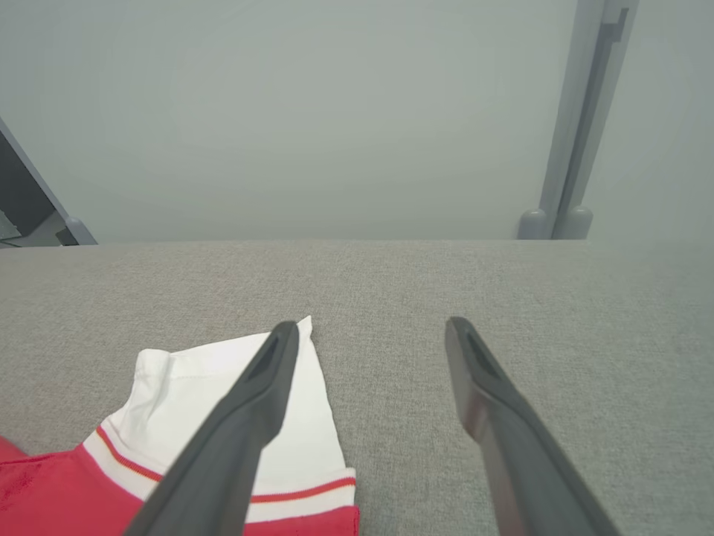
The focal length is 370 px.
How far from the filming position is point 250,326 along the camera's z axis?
0.28m

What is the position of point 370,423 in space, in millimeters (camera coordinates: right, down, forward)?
(7, 88, 200)

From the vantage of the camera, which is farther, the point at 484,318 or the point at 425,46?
the point at 425,46

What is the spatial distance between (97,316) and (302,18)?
0.45m

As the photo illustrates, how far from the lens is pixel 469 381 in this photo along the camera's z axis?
81 mm

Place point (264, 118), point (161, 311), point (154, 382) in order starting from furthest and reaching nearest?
1. point (264, 118)
2. point (161, 311)
3. point (154, 382)

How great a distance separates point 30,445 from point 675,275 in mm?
469

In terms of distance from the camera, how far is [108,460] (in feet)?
0.63

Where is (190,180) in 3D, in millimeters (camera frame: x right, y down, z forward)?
(-315, -163, 716)

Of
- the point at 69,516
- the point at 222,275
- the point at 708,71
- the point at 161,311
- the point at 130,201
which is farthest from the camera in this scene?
the point at 130,201

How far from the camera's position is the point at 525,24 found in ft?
1.53

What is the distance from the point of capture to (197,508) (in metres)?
0.06

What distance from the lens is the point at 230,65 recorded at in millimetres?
572

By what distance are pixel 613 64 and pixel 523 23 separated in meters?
0.13

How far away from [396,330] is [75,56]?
707 mm

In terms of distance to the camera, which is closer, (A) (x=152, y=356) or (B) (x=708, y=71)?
(A) (x=152, y=356)

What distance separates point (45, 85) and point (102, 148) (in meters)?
0.12

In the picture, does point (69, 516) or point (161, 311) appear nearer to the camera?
point (69, 516)

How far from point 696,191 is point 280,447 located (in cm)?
68.4

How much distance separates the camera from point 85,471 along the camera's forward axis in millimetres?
188

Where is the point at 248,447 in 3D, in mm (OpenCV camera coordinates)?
(-21, 35, 70)

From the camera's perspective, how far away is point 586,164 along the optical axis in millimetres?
547

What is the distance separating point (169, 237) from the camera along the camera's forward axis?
824 mm
